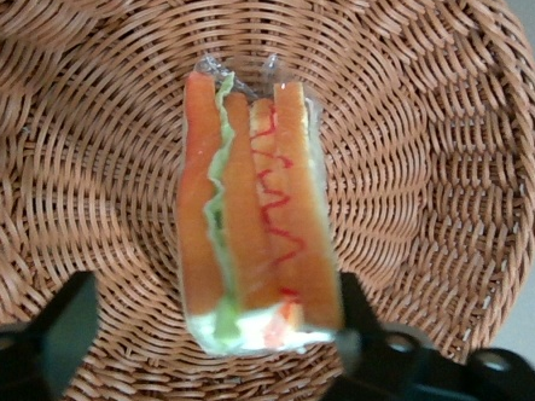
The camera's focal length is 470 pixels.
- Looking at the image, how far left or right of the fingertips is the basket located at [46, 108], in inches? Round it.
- Left: 3 in.
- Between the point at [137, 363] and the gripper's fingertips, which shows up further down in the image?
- The point at [137, 363].
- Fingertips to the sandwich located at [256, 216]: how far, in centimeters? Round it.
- Approximately 3 cm.
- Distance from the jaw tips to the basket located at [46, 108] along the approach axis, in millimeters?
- Approximately 61 mm.
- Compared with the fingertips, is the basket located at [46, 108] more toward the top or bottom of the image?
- Top.
